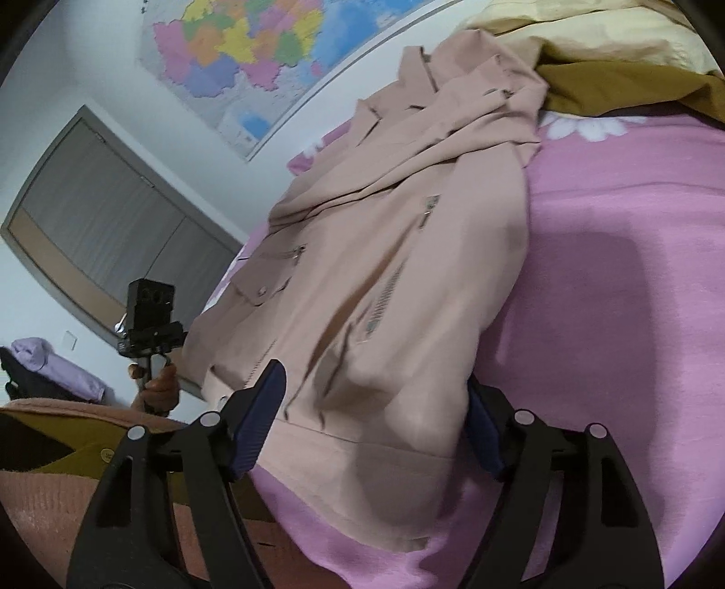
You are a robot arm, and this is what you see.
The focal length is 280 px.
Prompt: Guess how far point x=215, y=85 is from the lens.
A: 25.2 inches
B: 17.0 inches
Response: B

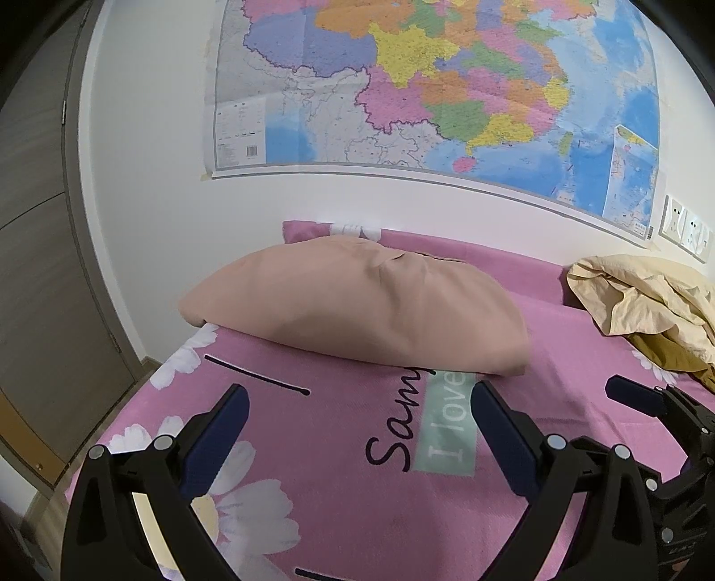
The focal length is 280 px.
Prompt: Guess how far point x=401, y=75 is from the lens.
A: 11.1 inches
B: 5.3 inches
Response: A

